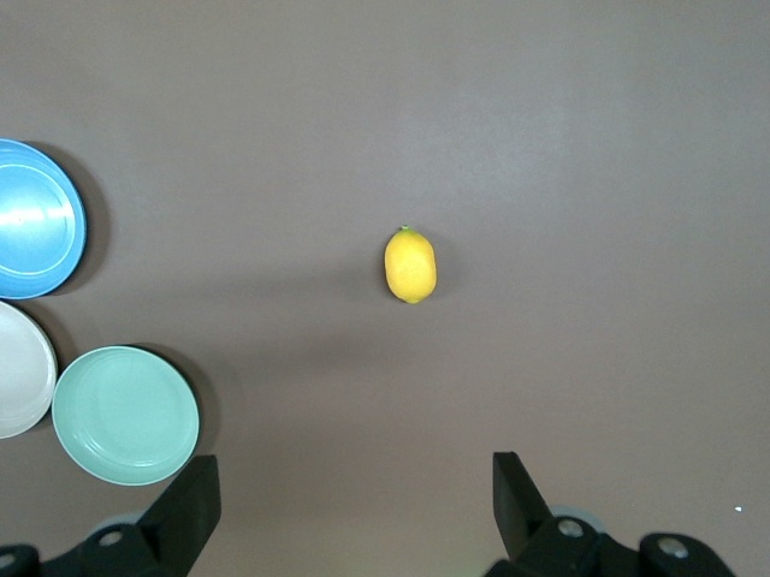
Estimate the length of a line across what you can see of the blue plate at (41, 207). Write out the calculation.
Real span ≈ 17.3 cm
Edges: (42, 154), (42, 293)
Apparent span = 293 - 154 = 139 px
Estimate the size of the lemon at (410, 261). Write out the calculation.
Real span ≈ 8.9 cm
Edges: (410, 228), (410, 303)
Apparent span = 303 - 228 = 75 px
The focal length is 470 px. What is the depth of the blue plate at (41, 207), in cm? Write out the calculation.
Distance = focal length · real span / apparent span = 470 · 17.3 / 139 = 58.5 cm
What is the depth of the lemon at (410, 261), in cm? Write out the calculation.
Distance = focal length · real span / apparent span = 470 · 8.9 / 75 = 55.8 cm
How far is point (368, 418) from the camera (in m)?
0.631
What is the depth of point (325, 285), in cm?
59.9
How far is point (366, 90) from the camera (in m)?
0.551
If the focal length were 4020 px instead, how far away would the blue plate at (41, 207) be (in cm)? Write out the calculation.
Distance = focal length · real span / apparent span = 4020 · 17.3 / 139 = 500.3 cm
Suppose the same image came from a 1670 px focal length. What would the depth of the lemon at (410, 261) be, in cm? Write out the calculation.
Distance = focal length · real span / apparent span = 1670 · 8.9 / 75 = 198.2 cm
